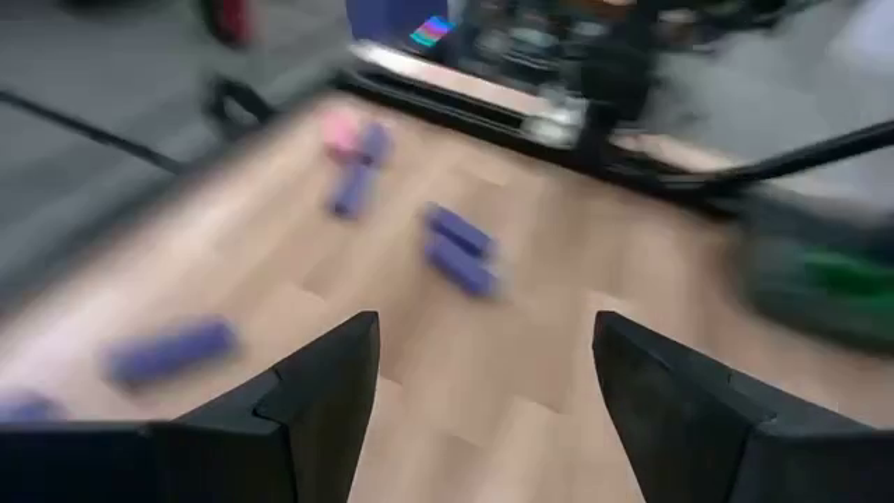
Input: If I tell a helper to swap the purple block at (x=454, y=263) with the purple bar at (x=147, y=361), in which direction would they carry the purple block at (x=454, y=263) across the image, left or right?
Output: left
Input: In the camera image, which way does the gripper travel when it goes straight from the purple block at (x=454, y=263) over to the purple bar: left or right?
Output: left
